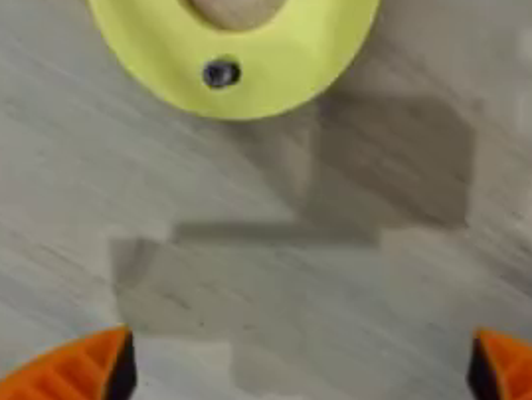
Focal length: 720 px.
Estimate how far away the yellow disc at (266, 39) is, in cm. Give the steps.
Actual size ≈ 7.8 cm
Endpoints: (105, 39), (364, 39)
Size in the image = 364 - 105 = 259 px
Depth = focal length × actual size / size in the image = 720 × 7.8 / 259 = 21.7 cm
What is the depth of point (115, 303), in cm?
27.6
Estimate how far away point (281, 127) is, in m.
0.244
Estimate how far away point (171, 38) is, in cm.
21.8
